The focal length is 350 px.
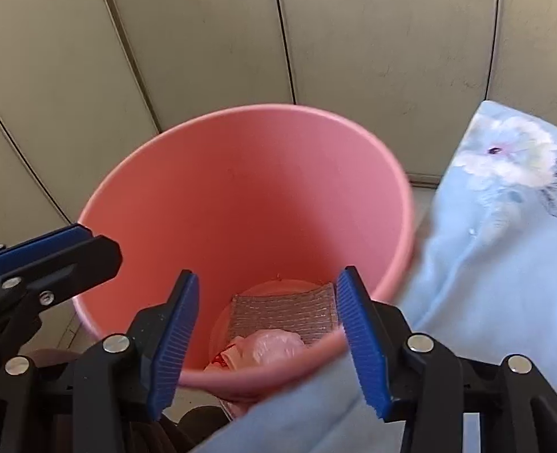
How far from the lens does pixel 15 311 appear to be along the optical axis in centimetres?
8.6

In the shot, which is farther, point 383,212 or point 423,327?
point 383,212

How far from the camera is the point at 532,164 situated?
0.19 m

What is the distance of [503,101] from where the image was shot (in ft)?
1.81

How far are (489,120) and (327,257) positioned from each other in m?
0.21

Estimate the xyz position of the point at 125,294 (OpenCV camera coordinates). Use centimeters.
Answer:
(-11.4, 5.3, 24.3)

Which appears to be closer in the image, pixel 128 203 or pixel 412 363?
pixel 412 363

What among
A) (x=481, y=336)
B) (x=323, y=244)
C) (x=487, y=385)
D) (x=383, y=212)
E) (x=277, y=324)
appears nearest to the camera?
(x=487, y=385)

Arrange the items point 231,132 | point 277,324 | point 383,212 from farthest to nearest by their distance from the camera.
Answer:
1. point 277,324
2. point 231,132
3. point 383,212

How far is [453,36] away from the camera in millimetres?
493

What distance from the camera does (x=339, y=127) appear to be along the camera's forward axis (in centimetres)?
24.8

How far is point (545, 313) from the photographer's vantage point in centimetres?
14.4

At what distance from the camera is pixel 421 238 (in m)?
0.18

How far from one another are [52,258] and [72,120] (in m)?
0.61

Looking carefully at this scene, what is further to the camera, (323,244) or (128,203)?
(323,244)

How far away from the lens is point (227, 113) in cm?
28.1

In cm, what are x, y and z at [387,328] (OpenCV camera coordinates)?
(3.0, 2.8, 9.0)

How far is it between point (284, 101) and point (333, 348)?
64.4 centimetres

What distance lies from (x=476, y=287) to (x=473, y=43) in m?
0.54

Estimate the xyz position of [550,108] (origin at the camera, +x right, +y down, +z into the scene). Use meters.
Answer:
(0.554, -0.217, 0.522)

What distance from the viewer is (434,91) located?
23.29 inches

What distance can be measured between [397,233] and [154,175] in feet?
0.65

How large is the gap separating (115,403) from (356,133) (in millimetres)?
222
